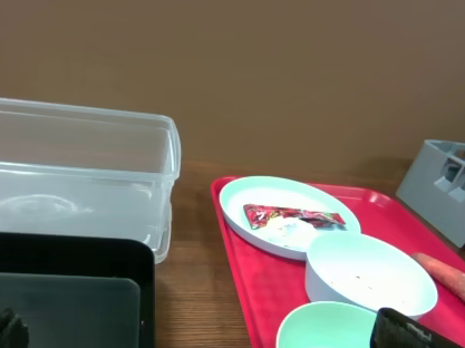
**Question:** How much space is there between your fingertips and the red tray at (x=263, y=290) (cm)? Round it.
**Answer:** approx. 29 cm

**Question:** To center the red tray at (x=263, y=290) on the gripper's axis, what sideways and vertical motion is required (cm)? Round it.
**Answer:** 7 cm right / 17 cm down

